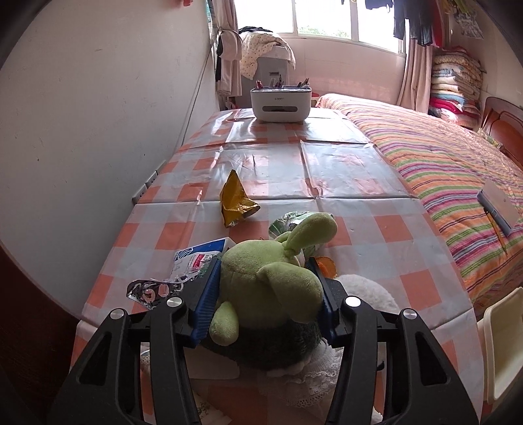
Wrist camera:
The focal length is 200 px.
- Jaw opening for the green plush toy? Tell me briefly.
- Maybe 0.021 m.
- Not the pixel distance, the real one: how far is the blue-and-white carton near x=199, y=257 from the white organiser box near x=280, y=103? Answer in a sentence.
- It's about 0.558 m.
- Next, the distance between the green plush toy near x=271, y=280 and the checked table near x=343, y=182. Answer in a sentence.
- It's about 0.324 m.
